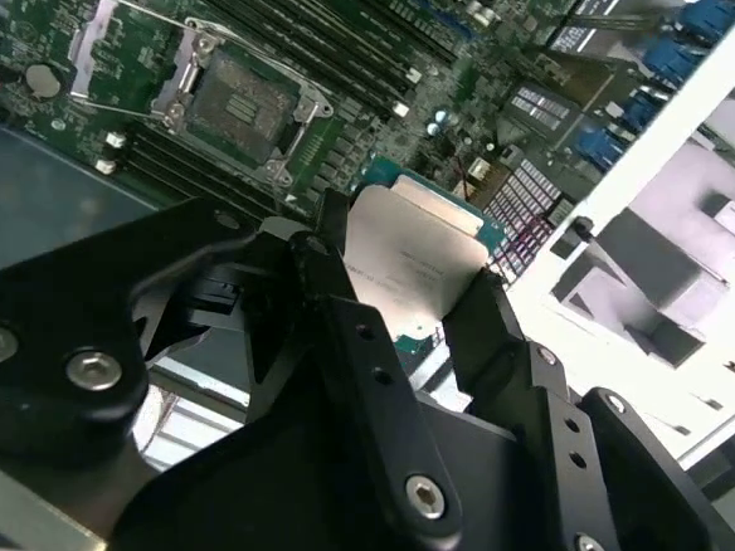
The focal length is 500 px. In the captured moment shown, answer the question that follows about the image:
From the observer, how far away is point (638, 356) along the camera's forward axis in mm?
445

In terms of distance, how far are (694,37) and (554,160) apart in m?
0.08

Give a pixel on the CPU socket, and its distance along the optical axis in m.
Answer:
(243, 107), 0.329 m

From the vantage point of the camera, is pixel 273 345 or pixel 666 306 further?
pixel 666 306

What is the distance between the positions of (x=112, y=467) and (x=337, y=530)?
28 millimetres

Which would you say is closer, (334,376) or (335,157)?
(334,376)

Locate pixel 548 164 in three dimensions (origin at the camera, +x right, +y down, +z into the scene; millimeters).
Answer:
(100, -62, 275)

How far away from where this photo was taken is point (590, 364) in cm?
44.8

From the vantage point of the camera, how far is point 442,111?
1.063ft

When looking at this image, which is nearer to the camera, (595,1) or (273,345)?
(273,345)

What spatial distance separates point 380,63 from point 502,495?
0.961 ft

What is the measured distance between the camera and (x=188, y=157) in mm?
345

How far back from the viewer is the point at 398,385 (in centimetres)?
7.8

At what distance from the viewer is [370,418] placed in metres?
0.07

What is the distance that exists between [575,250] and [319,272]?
0.15 m

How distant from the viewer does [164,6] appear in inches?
11.92

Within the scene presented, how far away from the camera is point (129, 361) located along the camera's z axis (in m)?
0.06

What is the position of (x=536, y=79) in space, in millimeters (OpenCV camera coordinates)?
(101, -117, 295)
